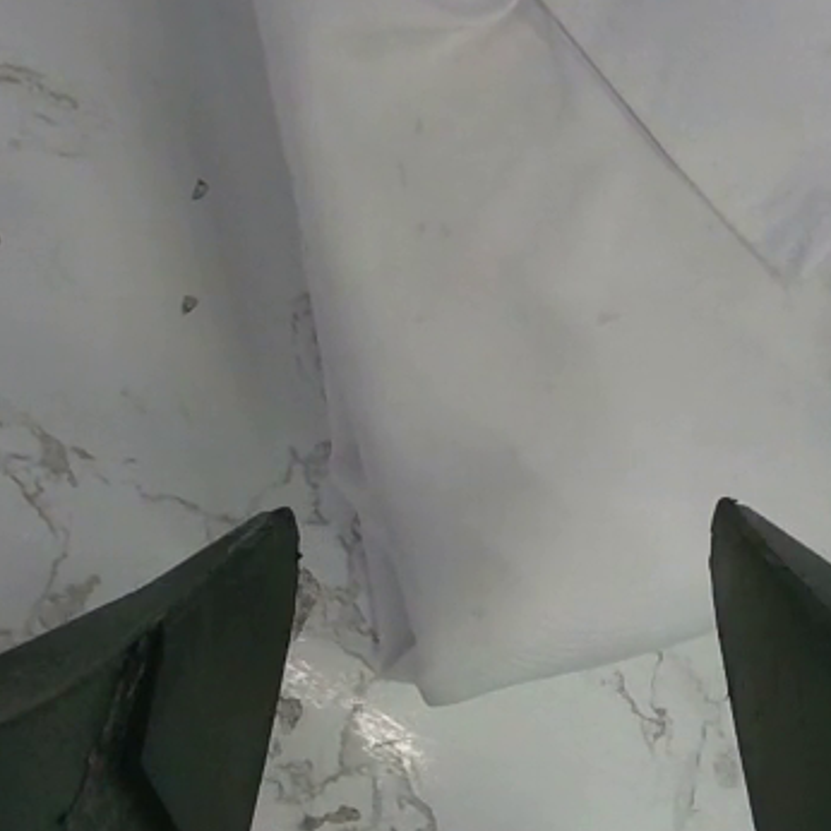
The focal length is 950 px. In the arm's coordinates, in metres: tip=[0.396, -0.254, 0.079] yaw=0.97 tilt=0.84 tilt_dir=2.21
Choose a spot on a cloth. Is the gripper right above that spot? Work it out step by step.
Cloth: at (810, 181)
Spot straight below the gripper: (450, 500)
Error right in the picture ≈ 0.078 m
Error up in the picture ≈ 0.062 m
Picture right, in the arm's axes = (cos(yaw), sin(yaw)) = (cos(0.97), sin(0.97)) = (0.565, 0.825)
Picture up, in the arm's axes = (-sin(yaw), cos(yaw)) = (-0.825, 0.565)
Move = error right · picture right + error up · picture up = 0.078 · (0.565, 0.825) + 0.062 · (-0.825, 0.565) = (-0.007, 0.099) m
Target = tip + move = (0.396, -0.254) + (-0.007, 0.099) = (0.389, -0.155) m
Distance to move = √((-0.007)² + 0.099²) = 0.099 m
Lined up (within 0.02 m)? 0.099 ≥ 0.02, so no
